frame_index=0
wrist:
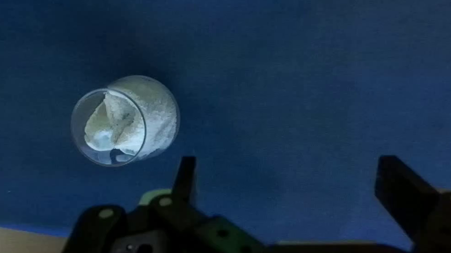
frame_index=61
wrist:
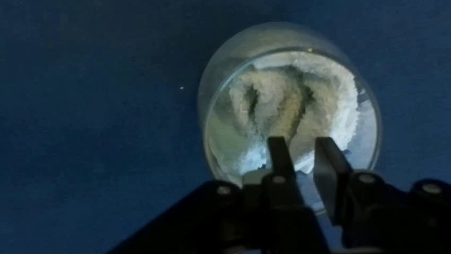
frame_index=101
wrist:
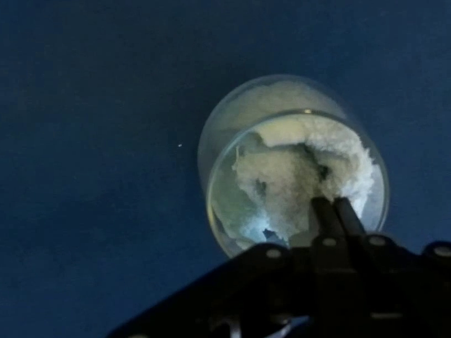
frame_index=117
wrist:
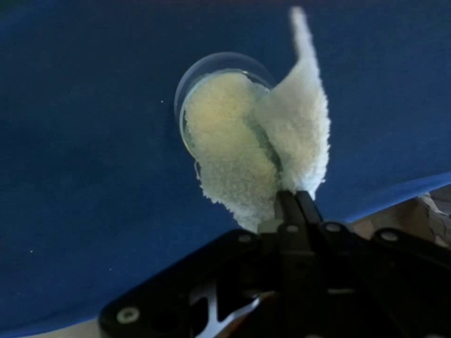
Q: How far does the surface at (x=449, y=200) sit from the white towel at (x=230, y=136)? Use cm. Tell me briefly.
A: About 78.3 cm apart.
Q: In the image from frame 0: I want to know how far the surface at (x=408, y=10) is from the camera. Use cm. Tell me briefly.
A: Its depth is about 32.9 cm.
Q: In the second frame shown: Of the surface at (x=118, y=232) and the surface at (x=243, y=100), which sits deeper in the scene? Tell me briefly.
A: I'd go with the surface at (x=118, y=232).
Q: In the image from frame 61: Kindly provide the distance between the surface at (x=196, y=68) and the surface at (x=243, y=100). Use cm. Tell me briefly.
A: roughly 8.3 cm
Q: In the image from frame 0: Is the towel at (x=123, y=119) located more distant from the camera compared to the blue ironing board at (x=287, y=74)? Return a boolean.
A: False
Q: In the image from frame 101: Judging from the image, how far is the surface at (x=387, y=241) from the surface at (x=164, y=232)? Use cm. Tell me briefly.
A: approx 18.6 cm
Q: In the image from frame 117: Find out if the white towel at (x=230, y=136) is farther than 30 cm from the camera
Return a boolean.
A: False
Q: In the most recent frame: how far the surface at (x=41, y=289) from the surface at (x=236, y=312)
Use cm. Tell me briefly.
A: It comes to 38.1 cm.
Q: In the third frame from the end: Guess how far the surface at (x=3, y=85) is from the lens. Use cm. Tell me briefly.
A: Roughly 26.8 cm from the viewpoint.
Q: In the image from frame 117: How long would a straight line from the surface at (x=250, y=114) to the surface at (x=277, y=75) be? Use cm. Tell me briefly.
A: About 16.1 cm, straight-line.
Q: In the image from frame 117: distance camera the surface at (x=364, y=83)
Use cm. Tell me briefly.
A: Its depth is about 32.9 cm.
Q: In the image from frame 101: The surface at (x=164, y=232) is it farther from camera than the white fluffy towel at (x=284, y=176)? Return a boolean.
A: True
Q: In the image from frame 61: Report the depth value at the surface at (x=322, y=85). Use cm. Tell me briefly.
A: It's about 17.0 cm away.
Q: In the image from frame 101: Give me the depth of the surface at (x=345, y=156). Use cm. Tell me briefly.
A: Roughly 16.5 cm from the viewpoint.
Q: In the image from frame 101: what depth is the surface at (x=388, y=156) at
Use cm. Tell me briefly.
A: I'd say 25.6 cm.
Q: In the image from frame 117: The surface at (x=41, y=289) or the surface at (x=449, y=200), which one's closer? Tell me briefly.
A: That would be the surface at (x=41, y=289).
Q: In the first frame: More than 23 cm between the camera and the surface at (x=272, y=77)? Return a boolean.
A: True
